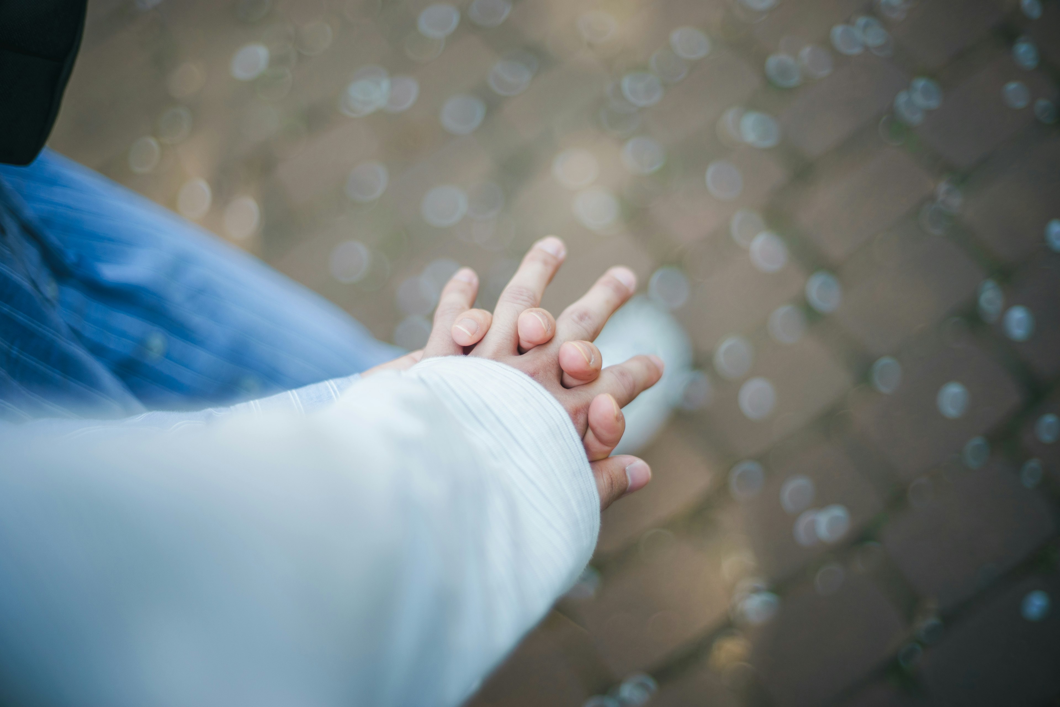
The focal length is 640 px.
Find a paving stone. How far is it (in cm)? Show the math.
Location: (967, 531)
Edge pixels: (895, 563), (1039, 495)
Size in pixels = sqrt((1039 - 895)^2 + (563 - 495)^2) = 159 px
Actual size ≈ 17.0 cm
Depth = focal length * actual size / size in pixels = 640 * 17.0 / 159 = 68.4 cm
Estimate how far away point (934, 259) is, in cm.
74.5
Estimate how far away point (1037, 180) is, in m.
0.760
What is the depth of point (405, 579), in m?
0.275
